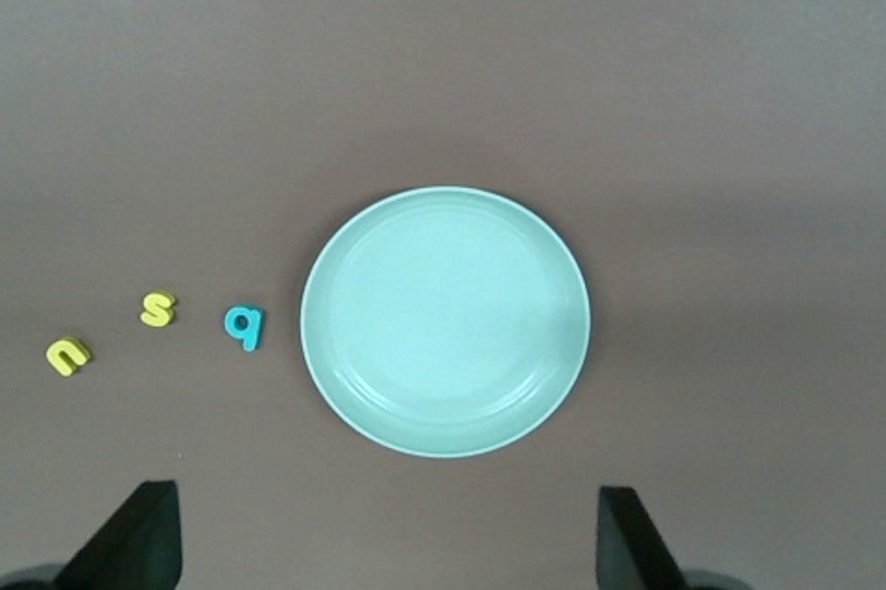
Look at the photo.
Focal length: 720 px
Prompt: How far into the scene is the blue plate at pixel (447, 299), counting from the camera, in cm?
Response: The depth of the blue plate at pixel (447, 299) is 50.8 centimetres.

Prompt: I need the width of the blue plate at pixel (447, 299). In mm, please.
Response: The breadth of the blue plate at pixel (447, 299) is about 198 millimetres.

